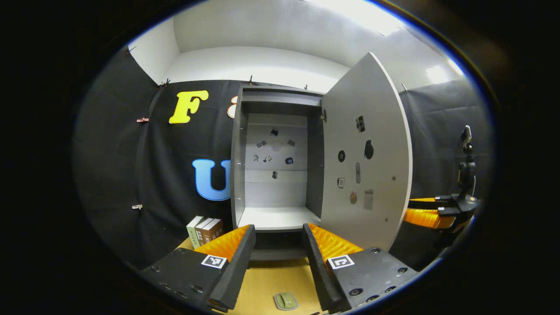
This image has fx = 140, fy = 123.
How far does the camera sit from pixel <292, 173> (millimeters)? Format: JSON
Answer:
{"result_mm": 805}
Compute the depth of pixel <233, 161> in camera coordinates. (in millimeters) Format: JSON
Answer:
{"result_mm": 490}
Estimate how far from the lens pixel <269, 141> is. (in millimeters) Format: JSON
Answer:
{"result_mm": 812}
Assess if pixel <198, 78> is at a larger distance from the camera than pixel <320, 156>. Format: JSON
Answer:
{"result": true}
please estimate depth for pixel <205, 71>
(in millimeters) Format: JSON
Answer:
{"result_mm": 963}
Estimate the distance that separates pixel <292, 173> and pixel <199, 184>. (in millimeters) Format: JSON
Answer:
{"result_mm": 651}
